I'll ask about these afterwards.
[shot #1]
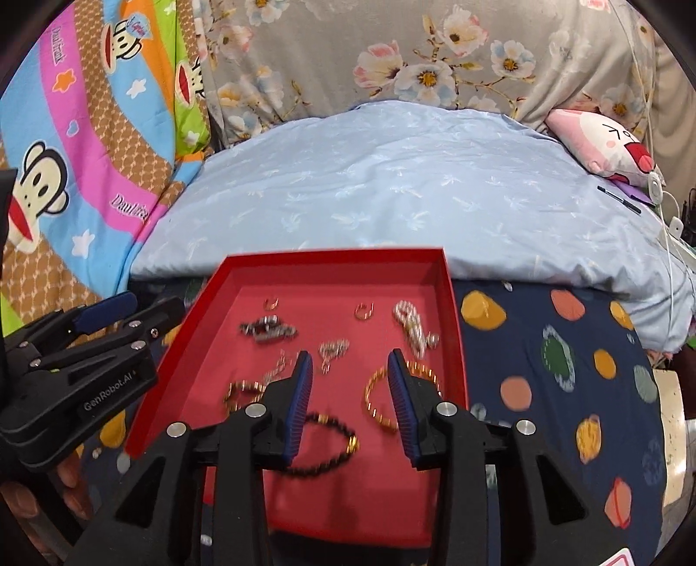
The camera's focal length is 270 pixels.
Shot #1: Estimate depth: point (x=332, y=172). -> 46.6 cm
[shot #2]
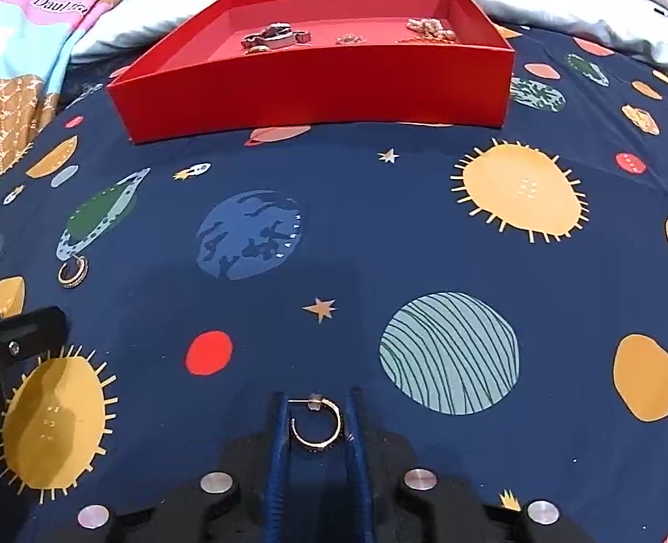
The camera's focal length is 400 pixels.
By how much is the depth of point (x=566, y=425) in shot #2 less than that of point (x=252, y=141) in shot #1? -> 65.7 cm
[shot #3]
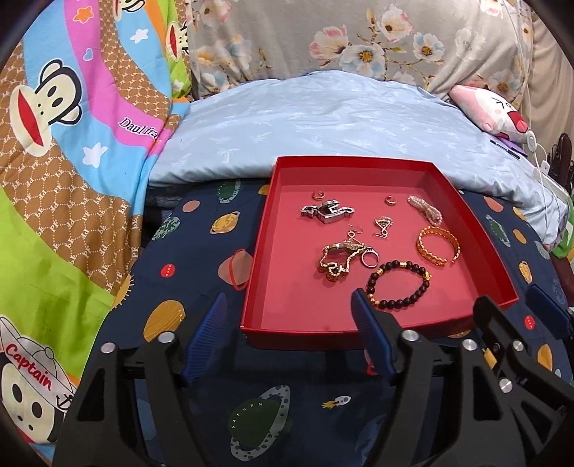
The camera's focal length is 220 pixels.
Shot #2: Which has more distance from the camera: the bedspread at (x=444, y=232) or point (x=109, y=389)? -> the bedspread at (x=444, y=232)
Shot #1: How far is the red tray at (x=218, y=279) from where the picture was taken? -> 27.4 cm
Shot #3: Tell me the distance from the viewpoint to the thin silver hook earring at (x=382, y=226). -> 25.2 cm
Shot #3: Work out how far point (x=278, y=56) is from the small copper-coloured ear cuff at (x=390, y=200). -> 92.2 cm
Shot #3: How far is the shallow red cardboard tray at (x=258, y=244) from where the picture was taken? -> 18.3 cm
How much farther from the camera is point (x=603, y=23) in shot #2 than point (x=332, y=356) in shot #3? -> 15.6 cm
